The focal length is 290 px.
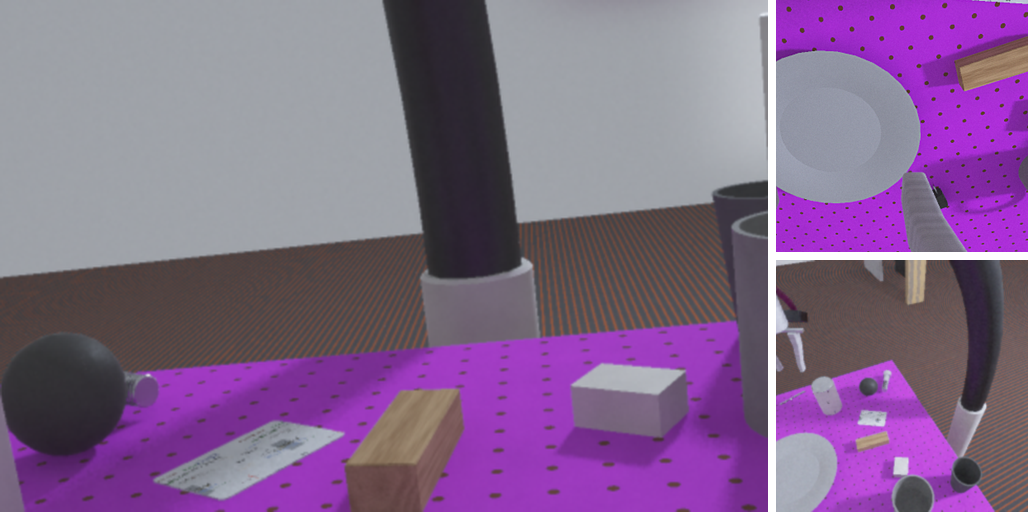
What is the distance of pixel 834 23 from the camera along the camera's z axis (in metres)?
0.310

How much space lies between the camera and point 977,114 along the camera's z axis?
0.393 m

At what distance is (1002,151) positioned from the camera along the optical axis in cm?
43.2

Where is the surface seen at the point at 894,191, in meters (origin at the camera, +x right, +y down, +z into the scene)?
(-0.012, 0.103, 0.455)

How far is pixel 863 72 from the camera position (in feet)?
1.076

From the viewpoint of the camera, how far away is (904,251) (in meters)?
0.542

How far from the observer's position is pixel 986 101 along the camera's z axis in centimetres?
38.4

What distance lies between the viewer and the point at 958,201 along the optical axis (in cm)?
48.1

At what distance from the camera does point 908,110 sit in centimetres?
35.9

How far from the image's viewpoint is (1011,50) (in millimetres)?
327
